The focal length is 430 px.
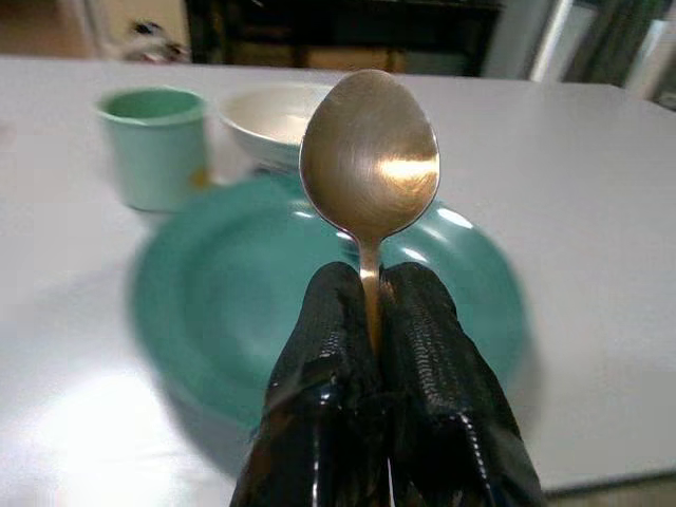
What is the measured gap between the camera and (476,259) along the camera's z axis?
28.4 cm

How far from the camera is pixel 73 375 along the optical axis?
222mm

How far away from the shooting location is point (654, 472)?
21.6 cm

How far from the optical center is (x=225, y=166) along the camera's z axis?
0.405m

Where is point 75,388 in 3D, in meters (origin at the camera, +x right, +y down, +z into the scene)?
(-0.132, 0.069, 0.217)

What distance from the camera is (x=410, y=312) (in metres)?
0.076

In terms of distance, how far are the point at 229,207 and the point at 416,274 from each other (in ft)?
0.789

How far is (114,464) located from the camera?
19.1 cm

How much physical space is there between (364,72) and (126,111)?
282 mm

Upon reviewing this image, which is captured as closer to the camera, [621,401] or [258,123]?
[621,401]

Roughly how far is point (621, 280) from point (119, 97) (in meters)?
0.422

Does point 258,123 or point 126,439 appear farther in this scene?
point 258,123

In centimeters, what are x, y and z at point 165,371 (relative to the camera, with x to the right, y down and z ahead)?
(-8.1, 5.6, 20.3)

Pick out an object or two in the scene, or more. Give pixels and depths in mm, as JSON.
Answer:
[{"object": "white bowl", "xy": [273, 119], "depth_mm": 424}, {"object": "spoon", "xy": [369, 153], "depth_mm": 124}, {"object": "green cup", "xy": [155, 143], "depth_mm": 303}]

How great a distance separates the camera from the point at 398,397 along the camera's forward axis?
6.3 centimetres

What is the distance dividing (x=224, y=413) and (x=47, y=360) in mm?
110

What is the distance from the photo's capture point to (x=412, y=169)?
0.123 m

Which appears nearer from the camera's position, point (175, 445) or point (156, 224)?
point (175, 445)
